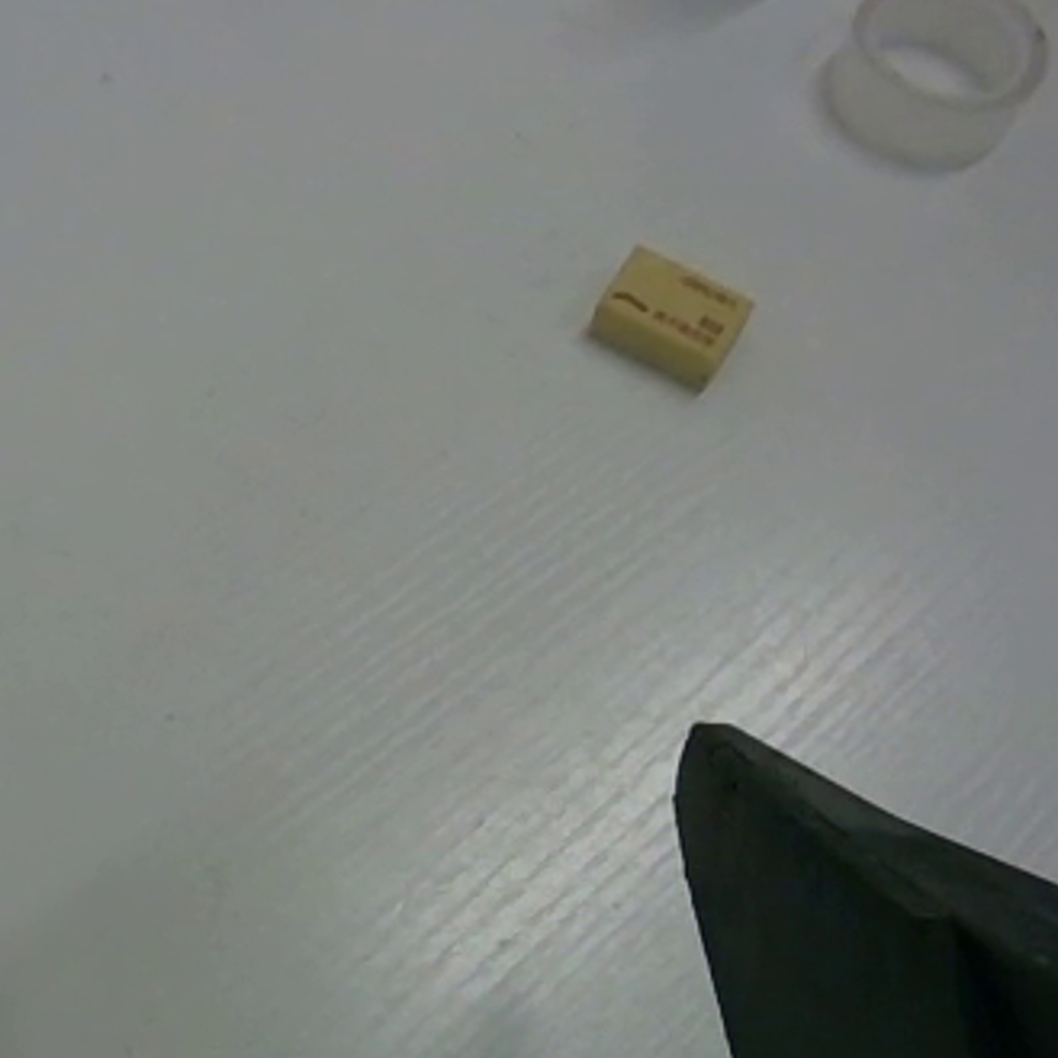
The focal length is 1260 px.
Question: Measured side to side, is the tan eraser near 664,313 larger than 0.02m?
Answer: yes

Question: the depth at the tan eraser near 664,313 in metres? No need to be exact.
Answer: 0.29m

